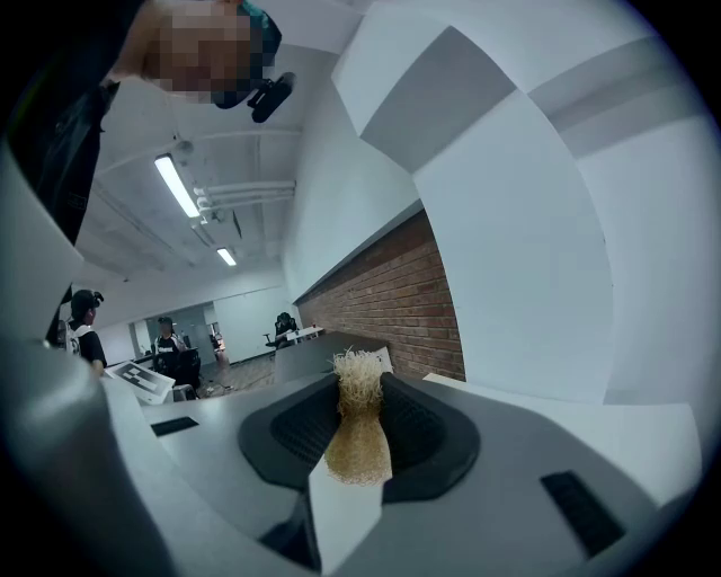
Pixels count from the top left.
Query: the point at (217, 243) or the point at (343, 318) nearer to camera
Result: point at (343, 318)
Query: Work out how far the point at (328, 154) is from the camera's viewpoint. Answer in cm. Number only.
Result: 104.6
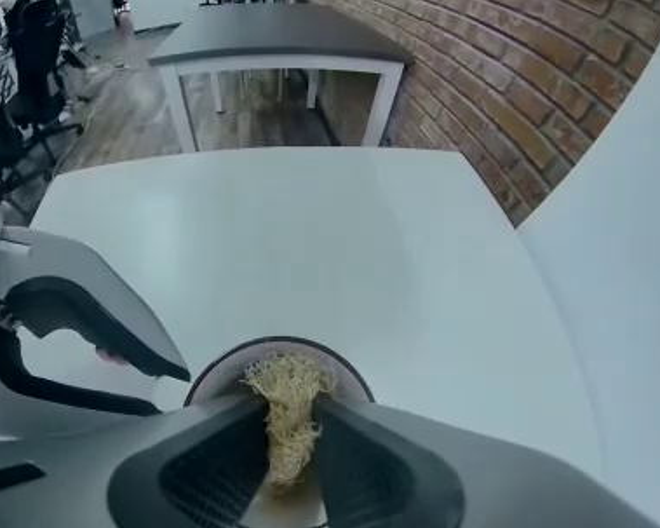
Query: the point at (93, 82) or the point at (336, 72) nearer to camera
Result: point at (336, 72)
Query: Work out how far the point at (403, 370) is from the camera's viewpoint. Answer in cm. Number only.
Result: 19.4
